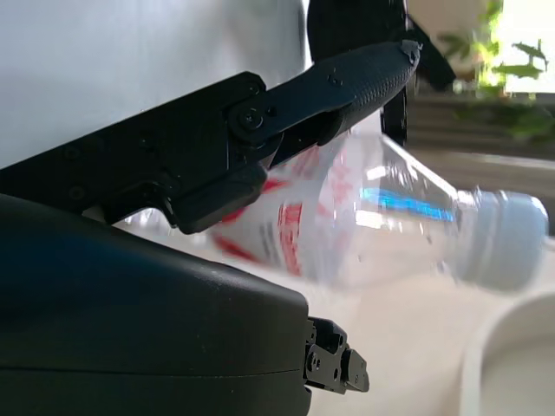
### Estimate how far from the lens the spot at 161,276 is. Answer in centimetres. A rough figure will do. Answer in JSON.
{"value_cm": 6}

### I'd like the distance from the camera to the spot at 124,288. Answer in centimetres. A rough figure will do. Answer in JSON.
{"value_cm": 6}

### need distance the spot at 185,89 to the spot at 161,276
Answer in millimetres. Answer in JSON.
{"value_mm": 171}

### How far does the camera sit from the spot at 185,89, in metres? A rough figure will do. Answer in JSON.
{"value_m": 0.20}

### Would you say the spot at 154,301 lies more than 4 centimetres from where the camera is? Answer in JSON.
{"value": true}

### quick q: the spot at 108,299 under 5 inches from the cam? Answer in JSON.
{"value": true}

